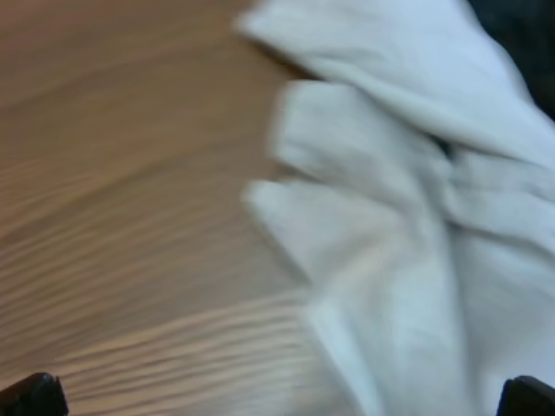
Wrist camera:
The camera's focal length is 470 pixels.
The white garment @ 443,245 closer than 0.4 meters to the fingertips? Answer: yes
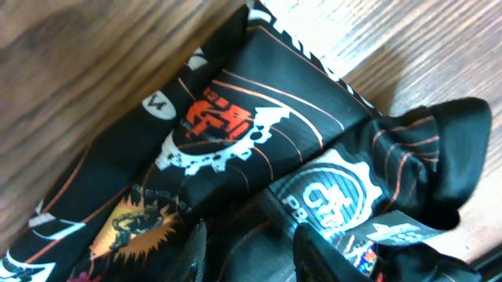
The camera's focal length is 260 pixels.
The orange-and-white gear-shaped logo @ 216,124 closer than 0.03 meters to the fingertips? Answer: no
